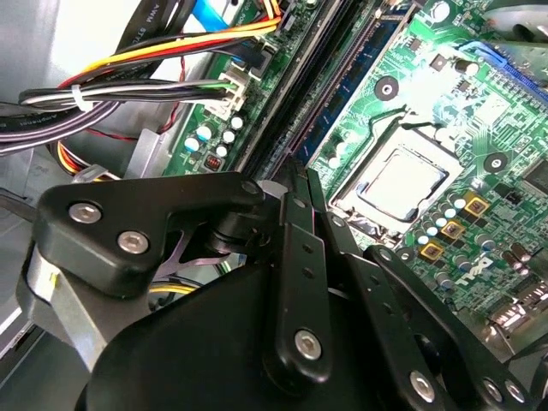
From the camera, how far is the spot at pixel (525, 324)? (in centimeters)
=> 22.5 cm
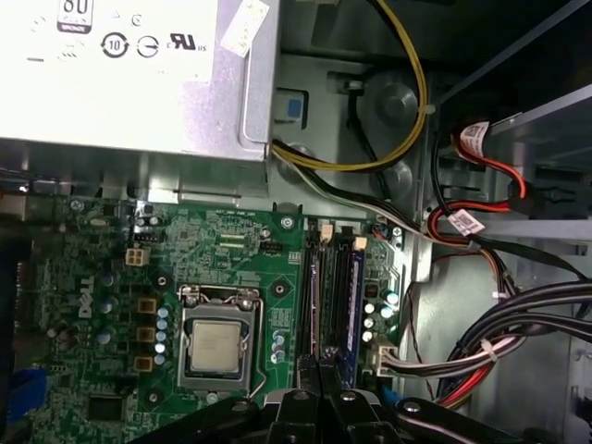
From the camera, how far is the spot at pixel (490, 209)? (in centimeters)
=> 18.9 cm
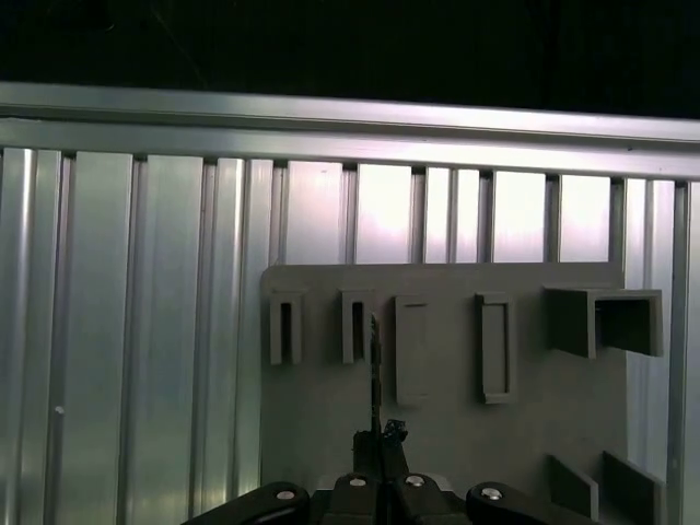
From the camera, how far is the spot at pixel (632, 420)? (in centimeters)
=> 25.0 cm
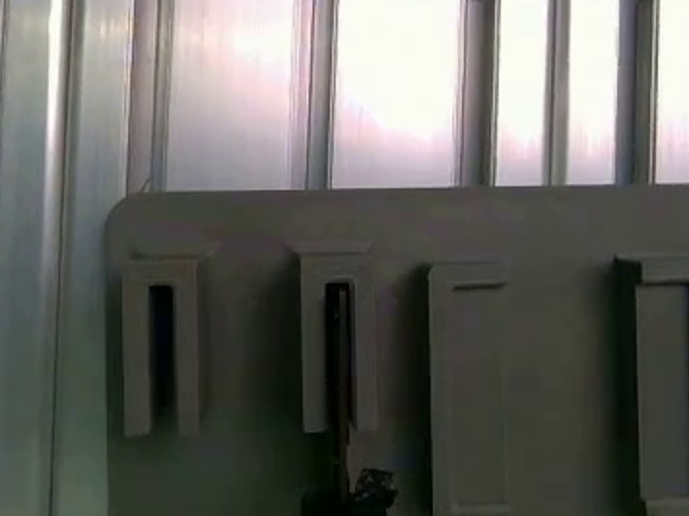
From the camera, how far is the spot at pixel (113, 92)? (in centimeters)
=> 17.8 cm
